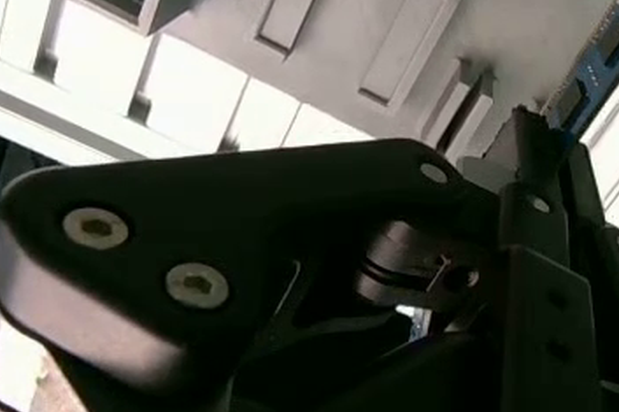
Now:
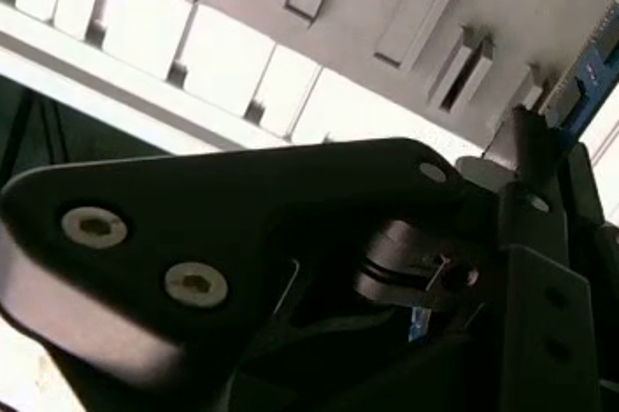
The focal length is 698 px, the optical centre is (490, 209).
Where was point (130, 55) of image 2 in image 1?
[84, 88]
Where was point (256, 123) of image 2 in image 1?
hidden
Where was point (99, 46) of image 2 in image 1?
[50, 78]
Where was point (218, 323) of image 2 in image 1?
on the gripper
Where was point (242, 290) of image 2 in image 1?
on the gripper
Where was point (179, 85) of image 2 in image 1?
[142, 120]
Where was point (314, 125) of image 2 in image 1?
hidden
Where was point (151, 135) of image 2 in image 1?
hidden
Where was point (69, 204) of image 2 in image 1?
on the gripper
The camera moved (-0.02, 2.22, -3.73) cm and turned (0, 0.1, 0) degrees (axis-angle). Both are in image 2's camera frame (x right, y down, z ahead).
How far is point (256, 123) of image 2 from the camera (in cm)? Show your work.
In image 1: hidden, so can't triangulate
Depth ≈ 35.0 cm
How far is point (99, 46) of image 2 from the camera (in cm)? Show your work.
In image 1: (50, 78)
Lens distortion: small
Corrected for the turn = (50, 78) rotated by (0, -0.1, 0) degrees = (48, 78)
Disparity in x = 48 − 99 = -51 px
Pixels from centre = 48 − 490 = -442 px
Depth = (focal length × move right − pixels from centre × move ahead) ÷ disparity = (698 × (-0.02) − (-442) × (-3.73)) ÷ (-51) = (-13.96 − 1648.66) ÷ (-51) = -1662.62 ÷ (-51) = 32.6 cm
